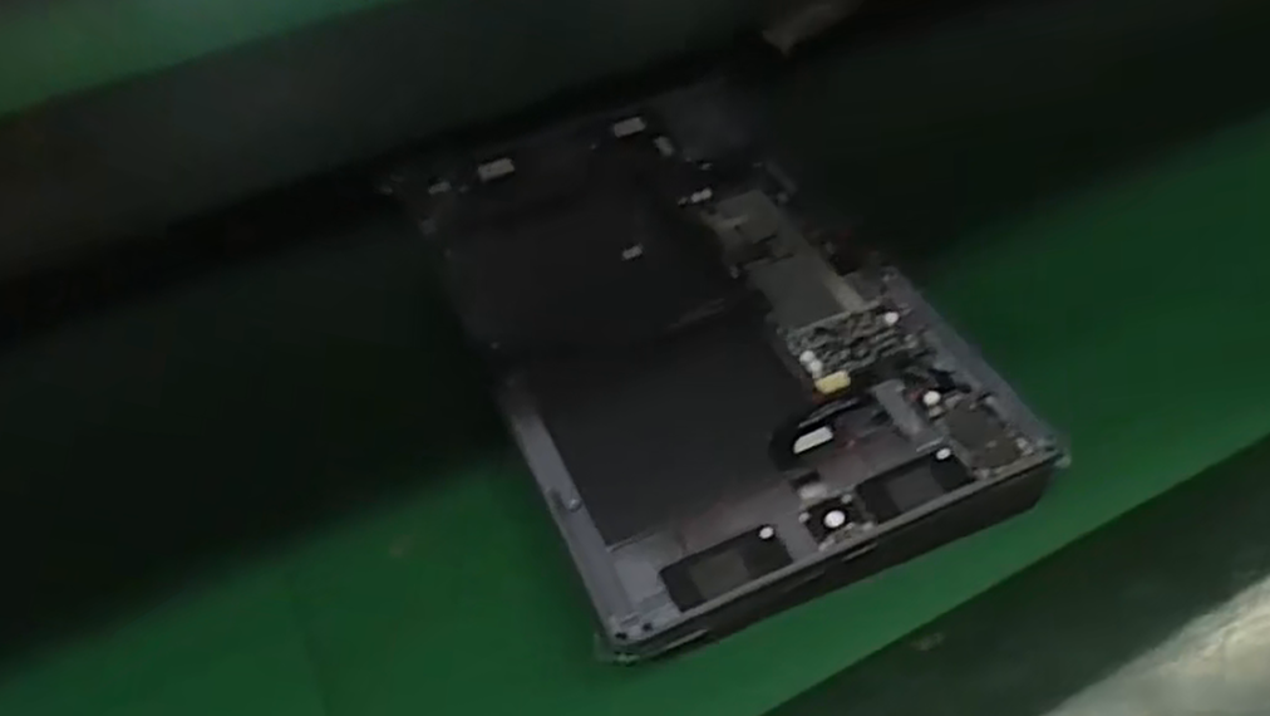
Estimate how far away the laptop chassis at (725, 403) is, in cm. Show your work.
Endpoints: (617, 106), (841, 588)
Real size ≈ 21.4 cm
Apparent size = √((841 - 617)² + (588 - 106)²) = 532 px
Focal length ≈ 980 px
Depth = focal length · real size / apparent size = 980 · 21.4 / 532 = 39.4 cm
